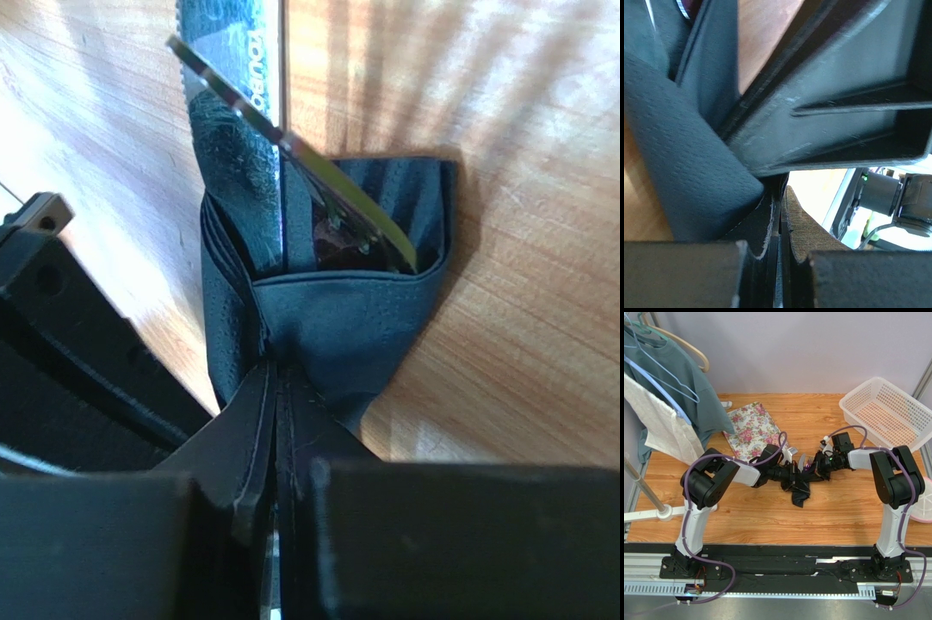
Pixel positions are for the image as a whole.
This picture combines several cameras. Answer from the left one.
**How far across, left or right, is the black napkin seen at (342, 323) from the jaws? Roughly is fine.**
Right by 13 millimeters

**Estimate the left/right move needed to align the gripper with the grey knife seen at (303, 168). Roughly is fine.**
Right by 5 millimeters

